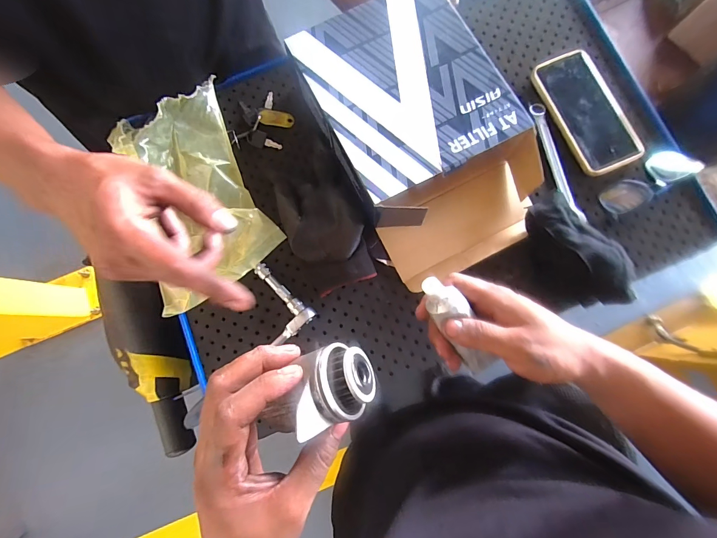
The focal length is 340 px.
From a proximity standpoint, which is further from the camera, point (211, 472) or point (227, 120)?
point (227, 120)

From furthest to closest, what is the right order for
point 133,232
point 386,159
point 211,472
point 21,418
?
1. point 21,418
2. point 386,159
3. point 133,232
4. point 211,472

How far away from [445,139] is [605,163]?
0.249 m

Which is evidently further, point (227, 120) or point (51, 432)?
point (51, 432)

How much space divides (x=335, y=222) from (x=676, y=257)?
17.09 inches

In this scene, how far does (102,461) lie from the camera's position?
5.162 feet

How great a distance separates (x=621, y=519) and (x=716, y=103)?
0.647 meters

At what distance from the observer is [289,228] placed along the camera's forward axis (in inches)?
16.84

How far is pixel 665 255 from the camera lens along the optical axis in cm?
43.4

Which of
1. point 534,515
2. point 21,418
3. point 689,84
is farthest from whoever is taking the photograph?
point 21,418

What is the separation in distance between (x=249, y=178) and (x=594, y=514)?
46.8 centimetres

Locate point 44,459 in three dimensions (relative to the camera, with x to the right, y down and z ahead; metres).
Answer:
(-1.316, 0.799, 1.440)

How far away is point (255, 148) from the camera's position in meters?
0.460

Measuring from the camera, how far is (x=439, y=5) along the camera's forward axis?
39.8cm

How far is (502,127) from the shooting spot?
365mm

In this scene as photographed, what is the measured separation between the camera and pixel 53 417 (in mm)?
1454

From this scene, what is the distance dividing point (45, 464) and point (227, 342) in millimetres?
1693

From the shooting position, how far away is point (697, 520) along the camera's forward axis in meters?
0.198

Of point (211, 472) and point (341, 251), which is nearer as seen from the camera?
point (211, 472)

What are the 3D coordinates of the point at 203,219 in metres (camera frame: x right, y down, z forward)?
(-0.117, -0.038, 0.259)

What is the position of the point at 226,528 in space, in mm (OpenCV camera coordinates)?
(-77, 151, 200)

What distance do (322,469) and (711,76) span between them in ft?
2.521

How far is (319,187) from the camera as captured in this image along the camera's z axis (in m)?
0.435
